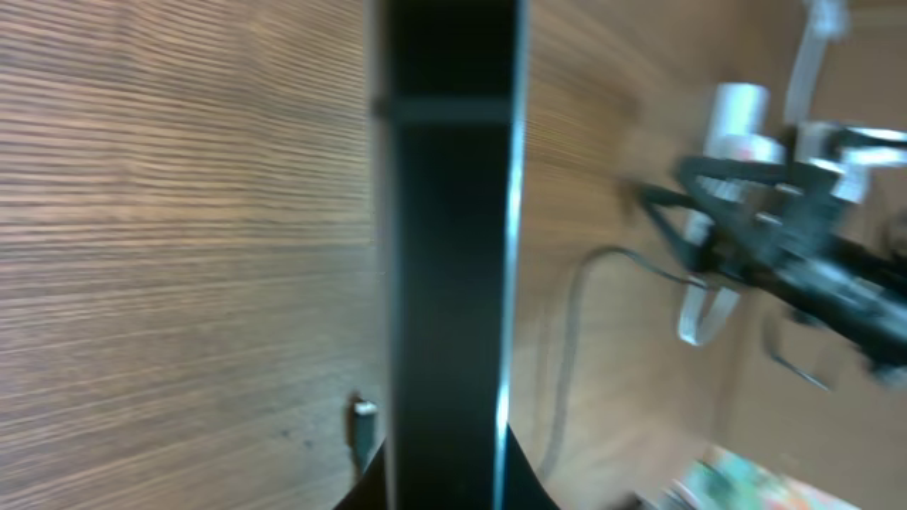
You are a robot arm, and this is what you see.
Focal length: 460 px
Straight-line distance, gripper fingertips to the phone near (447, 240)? approx. 5.6 cm
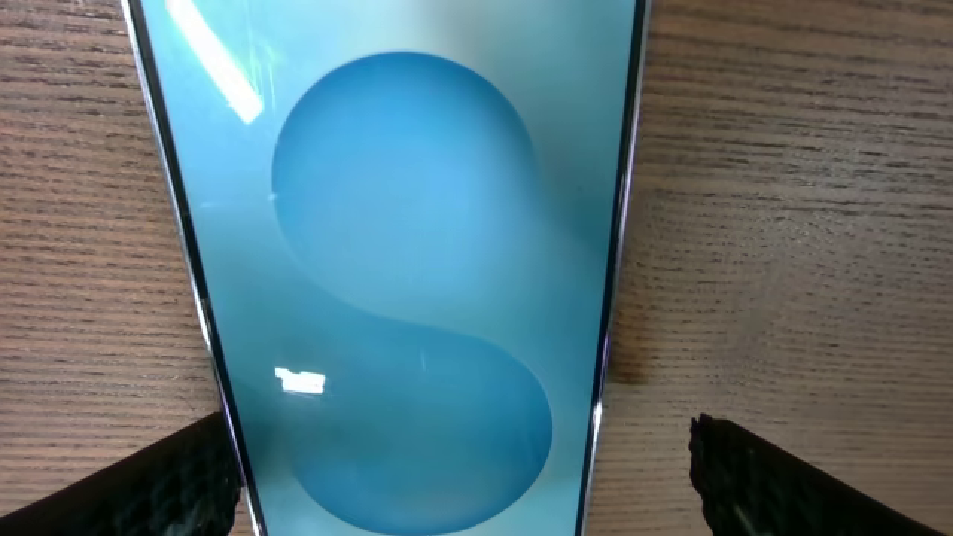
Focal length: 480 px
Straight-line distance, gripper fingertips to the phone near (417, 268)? approx. 3.6 cm
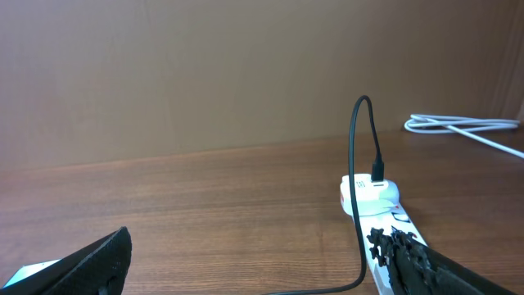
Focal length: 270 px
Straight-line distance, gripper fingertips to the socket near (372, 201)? approx. 27.1 cm
